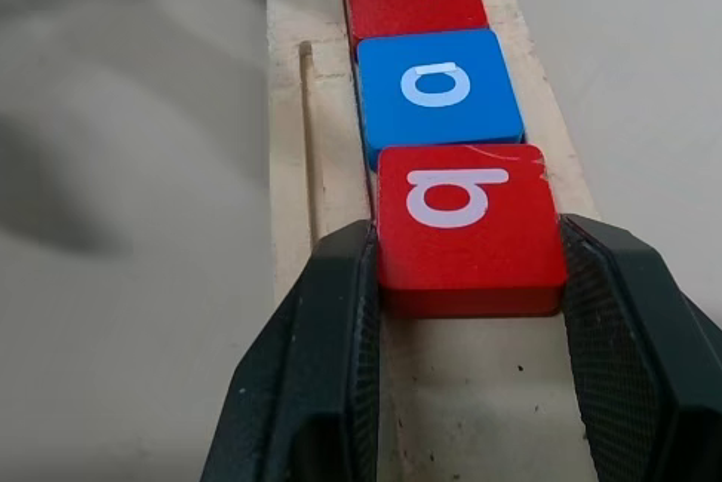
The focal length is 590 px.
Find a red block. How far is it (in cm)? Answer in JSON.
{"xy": [469, 229], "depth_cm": 9.3}
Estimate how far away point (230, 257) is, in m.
0.108
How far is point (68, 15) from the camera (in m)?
0.147
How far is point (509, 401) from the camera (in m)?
0.091
